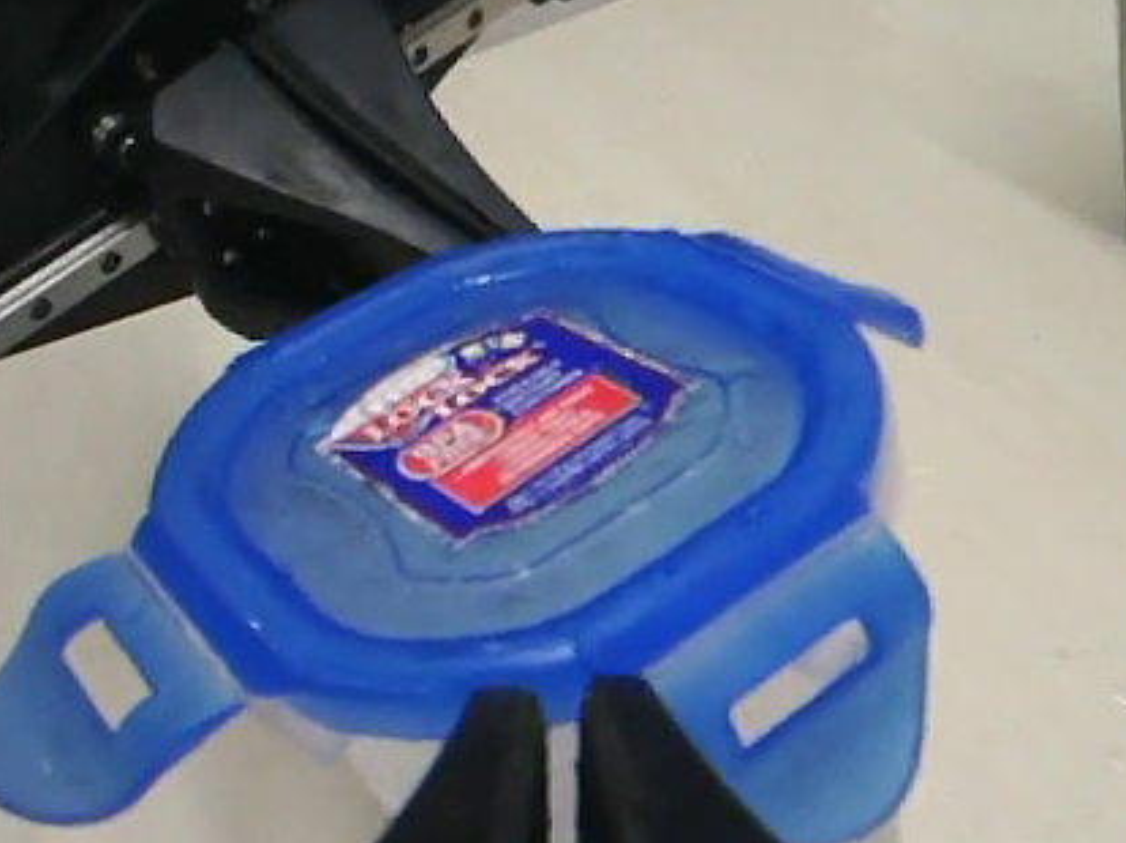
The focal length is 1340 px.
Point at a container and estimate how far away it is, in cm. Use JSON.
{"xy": [548, 466], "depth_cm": 15.8}
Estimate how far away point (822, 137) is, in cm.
56.6
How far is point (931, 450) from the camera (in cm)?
40.2
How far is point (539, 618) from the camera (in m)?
0.14
